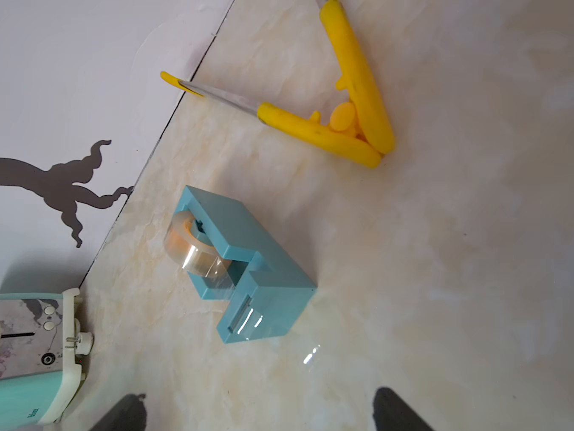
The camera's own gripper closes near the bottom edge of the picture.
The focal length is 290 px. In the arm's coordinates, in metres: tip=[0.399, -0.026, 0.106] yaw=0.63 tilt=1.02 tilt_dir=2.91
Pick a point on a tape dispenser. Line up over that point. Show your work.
Tape dispenser: pixel (219, 243)
Spot straight below the gripper: (385, 376)
Offset right in the picture ~ -0.076 m
Offset up in the picture ~ 0.074 m
Picture right, in the arm's axes = (cos(yaw), sin(yaw)) = (cos(0.63), sin(0.63)) = (0.808, 0.589)
Picture up, in the arm's axes = (-sin(yaw), cos(yaw)) = (-0.589, 0.808)
Move = offset right * picture right + offset up * picture up = -0.076 * (0.808, 0.589) + 0.074 * (-0.589, 0.808) = (-0.105, 0.015) m
Goal = tip + move = (0.399, -0.026) + (-0.105, 0.015) = (0.294, -0.011) m
Length of the move = sqrt((-0.105)**2 + 0.015**2) = 0.106 m
Already lined up (within 0.02 m)? 0.106 >= 0.02, so no
